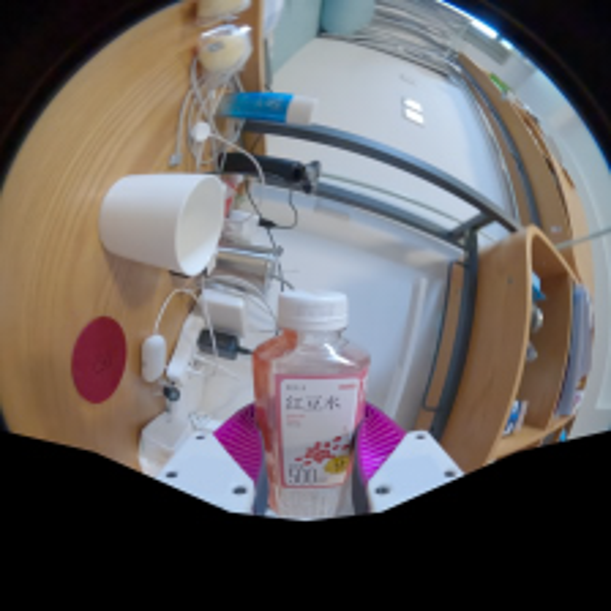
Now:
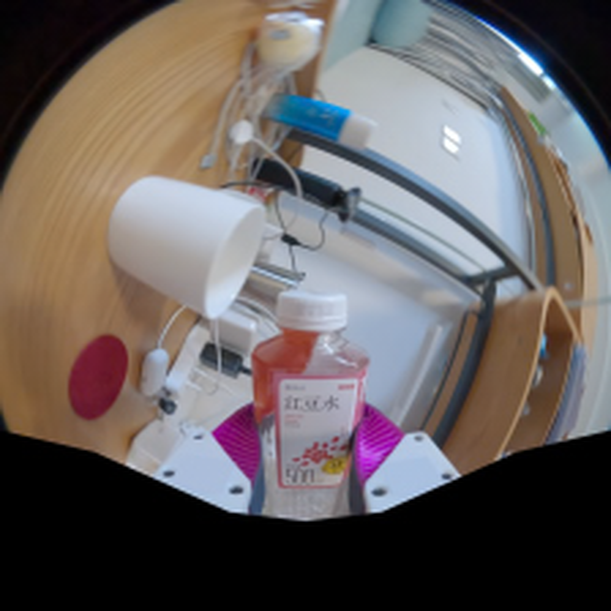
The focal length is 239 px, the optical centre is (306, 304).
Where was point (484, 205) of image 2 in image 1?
[455, 165]
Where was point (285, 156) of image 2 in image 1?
[246, 147]
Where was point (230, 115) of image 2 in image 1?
[188, 119]
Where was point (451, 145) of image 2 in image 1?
[414, 115]
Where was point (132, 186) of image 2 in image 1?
[114, 186]
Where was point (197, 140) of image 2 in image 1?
[163, 144]
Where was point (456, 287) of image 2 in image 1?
[438, 244]
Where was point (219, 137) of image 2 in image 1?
[182, 138]
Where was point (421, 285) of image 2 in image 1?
[402, 246]
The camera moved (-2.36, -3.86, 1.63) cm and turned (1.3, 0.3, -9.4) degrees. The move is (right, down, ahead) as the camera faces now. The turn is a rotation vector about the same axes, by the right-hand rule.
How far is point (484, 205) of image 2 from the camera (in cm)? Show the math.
Match in image 1: (455, 165)
Lens distortion: too large to triangulate
Estimated depth ≈ 54.8 cm
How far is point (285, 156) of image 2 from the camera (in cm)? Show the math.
Match in image 1: (246, 147)
Lens distortion: too large to triangulate
Estimated depth ≈ 32.1 cm
